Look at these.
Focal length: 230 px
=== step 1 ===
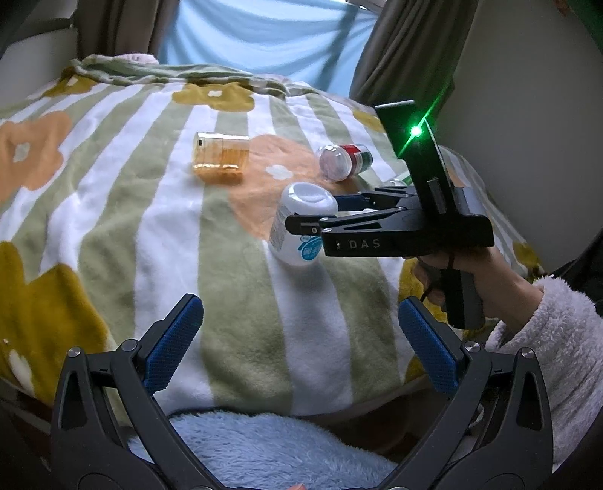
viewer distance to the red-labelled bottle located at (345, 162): 37 cm.
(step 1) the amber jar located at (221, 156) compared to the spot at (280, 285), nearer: The spot at (280, 285).
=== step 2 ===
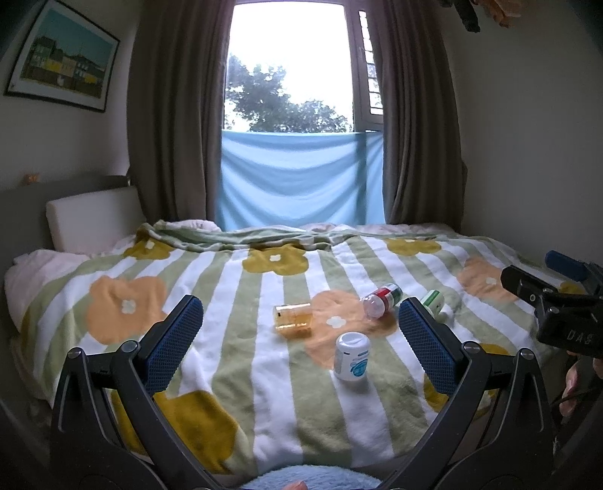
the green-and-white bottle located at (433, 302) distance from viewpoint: 46 cm.
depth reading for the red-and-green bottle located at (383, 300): 50 cm.
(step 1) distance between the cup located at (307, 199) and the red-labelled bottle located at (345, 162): 18 cm.
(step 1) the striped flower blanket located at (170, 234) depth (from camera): 22 cm.
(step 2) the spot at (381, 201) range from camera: 146 cm.
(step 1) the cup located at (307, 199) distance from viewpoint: 22 cm.
